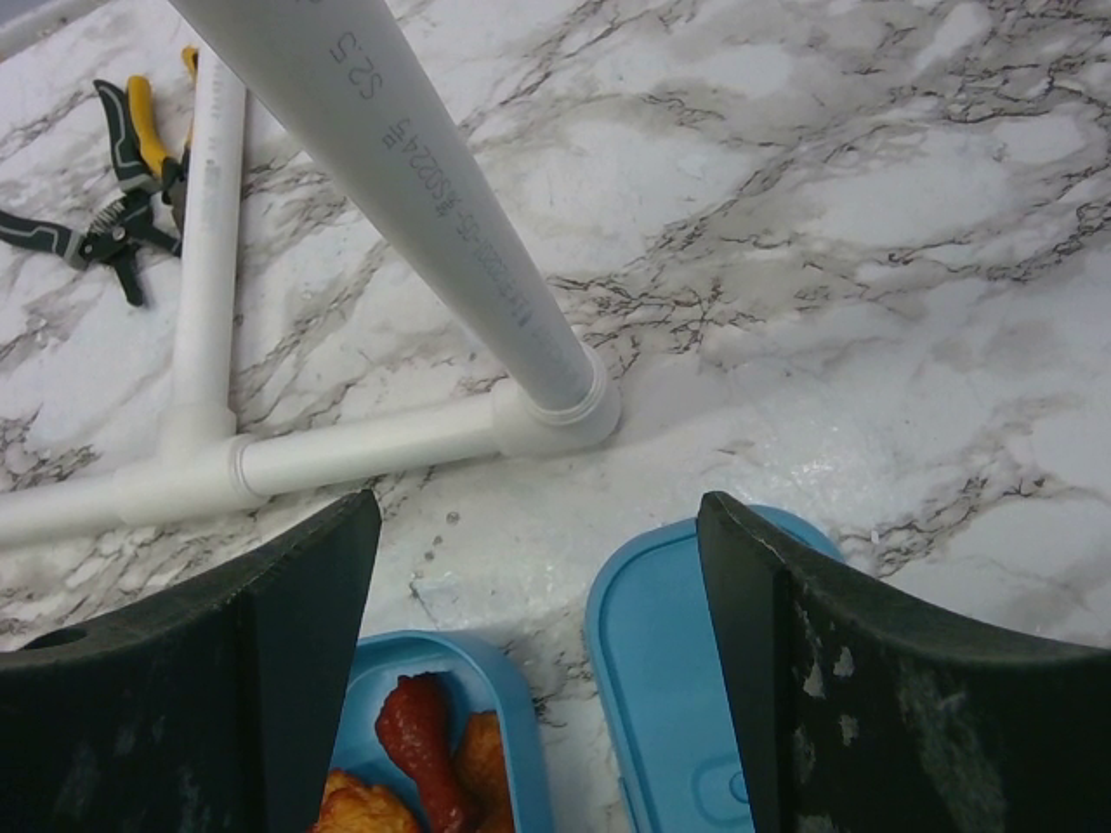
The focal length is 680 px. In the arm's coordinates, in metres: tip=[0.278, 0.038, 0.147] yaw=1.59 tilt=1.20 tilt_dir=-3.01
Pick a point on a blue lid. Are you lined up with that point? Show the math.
Blue lid: pixel (650, 632)
Where the gripper would land if it went straight down: (636, 568)
Error right in the picture ≈ 0.005 m
Error up in the picture ≈ -0.024 m
Picture right, in the arm's axes = (cos(yaw), sin(yaw)) = (cos(1.59), sin(1.59)) = (-0.019, 1.000)
Picture up, in the arm's axes = (-sin(yaw), cos(yaw)) = (-1.000, -0.019)
Move = error right · picture right + error up · picture up = 0.005 · (-0.019, 1.000) + (-0.024) · (-1.000, -0.019) = (0.024, 0.005) m
New position = tip + move = (0.278, 0.038) + (0.024, 0.005) = (0.302, 0.043) m
Distance to move = √(0.024² + 0.005²) = 0.025 m
Lined up (within 0.02 m)? 0.025 ≥ 0.02, so no
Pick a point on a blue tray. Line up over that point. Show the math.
Blue tray: pixel (492, 689)
Where the gripper would land if it went straight down: (636, 568)
Error right in the picture ≈ -0.044 m
Error up in the picture ≈ -0.043 m
Picture right, in the arm's axes = (cos(yaw), sin(yaw)) = (cos(1.59), sin(1.59)) = (-0.019, 1.000)
Picture up, in the arm's axes = (-sin(yaw), cos(yaw)) = (-1.000, -0.019)
Move = error right · picture right + error up · picture up = -0.044 · (-0.019, 1.000) + (-0.043) · (-1.000, -0.019) = (0.044, -0.043) m
New position = tip + move = (0.278, 0.038) + (0.044, -0.043) = (0.322, -0.005) m
Distance to move = √(0.044² + (-0.043)²) = 0.062 m
Lined up already (within 0.02 m)? 0.062 ≥ 0.02, so no
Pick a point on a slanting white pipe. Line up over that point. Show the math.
Slanting white pipe: pixel (198, 420)
Where the gripper would land if it went straight down: (636, 568)
Error right in the picture ≈ -0.195 m
Error up in the picture ≈ 0.071 m
Picture right, in the arm's axes = (cos(yaw), sin(yaw)) = (cos(1.59), sin(1.59)) = (-0.019, 1.000)
Picture up, in the arm's axes = (-sin(yaw), cos(yaw)) = (-1.000, -0.019)
Move = error right · picture right + error up · picture up = -0.195 · (-0.019, 1.000) + 0.071 · (-1.000, -0.019) = (-0.067, -0.196) m
New position = tip + move = (0.278, 0.038) + (-0.067, -0.196) = (0.211, -0.158) m
Distance to move = √((-0.067)² + (-0.196)²) = 0.207 m
Lined up already (within 0.02 m)? 0.207 ≥ 0.02, so no
